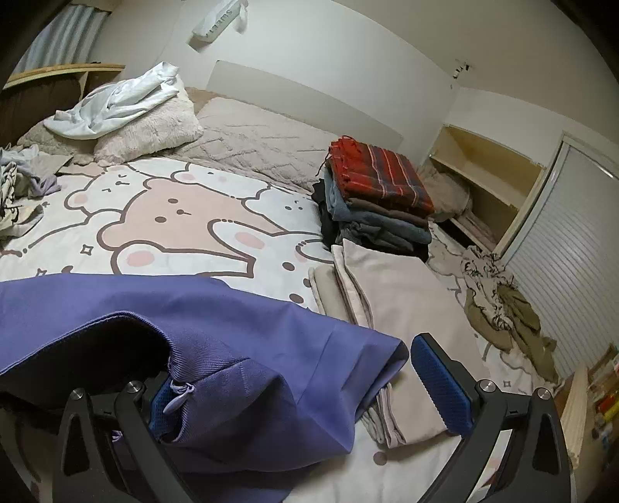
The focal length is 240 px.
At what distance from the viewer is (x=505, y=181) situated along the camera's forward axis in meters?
1.06

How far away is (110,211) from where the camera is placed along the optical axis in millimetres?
346

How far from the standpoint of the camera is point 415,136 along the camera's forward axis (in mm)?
1250

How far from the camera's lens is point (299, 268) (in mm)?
455

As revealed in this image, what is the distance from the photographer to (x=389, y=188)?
514mm

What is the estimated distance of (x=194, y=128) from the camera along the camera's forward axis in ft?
2.08

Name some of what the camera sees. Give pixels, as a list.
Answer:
- purple garment (231, 348)

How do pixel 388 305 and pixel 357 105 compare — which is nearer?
pixel 388 305

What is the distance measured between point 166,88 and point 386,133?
118.3 cm

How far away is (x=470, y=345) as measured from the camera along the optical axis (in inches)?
12.46

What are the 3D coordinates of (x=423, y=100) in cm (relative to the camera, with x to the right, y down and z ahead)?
(68.9, -101.9, 109.1)

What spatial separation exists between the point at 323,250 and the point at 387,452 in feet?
1.41

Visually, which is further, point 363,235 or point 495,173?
point 495,173

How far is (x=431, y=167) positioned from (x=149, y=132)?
1.49m

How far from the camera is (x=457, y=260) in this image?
0.90m

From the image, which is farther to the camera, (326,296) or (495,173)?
(495,173)

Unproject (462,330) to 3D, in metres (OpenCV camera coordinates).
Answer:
(0.253, 0.108, 0.333)

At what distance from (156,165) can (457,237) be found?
140.1 centimetres
